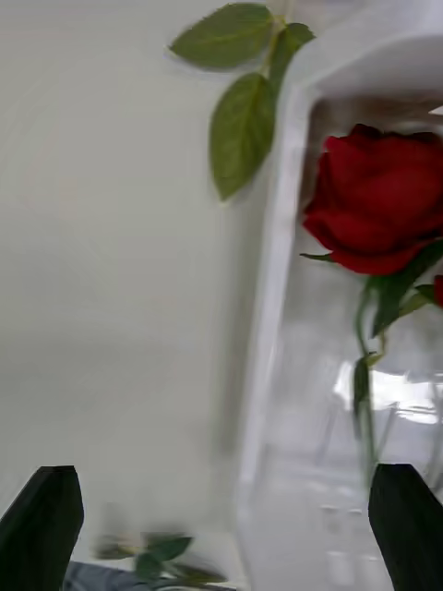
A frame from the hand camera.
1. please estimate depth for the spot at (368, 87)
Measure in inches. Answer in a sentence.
From the viewpoint of this photo, the spot at (368, 87) is 8.1 in away.
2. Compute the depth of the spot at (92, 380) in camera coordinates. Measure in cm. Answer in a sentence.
The distance from the camera to the spot at (92, 380) is 32.1 cm.
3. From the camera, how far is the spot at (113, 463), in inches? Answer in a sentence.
The range from the camera to the spot at (113, 463) is 14.0 in.
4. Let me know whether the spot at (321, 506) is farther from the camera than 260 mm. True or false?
true
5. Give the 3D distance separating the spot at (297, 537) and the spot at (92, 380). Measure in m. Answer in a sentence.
Taking depth into account, the spot at (297, 537) and the spot at (92, 380) are 0.220 m apart.
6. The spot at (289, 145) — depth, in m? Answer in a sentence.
The distance from the camera to the spot at (289, 145) is 0.201 m.
